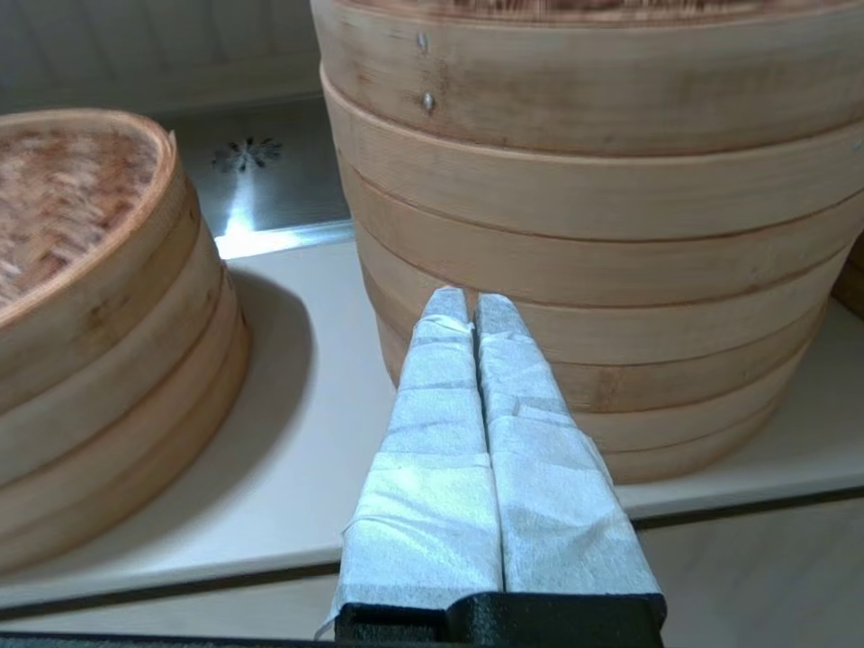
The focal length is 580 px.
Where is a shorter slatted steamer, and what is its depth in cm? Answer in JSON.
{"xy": [47, 338], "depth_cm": 25.4}
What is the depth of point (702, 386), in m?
0.267
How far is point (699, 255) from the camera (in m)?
0.214
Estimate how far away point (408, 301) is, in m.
0.282
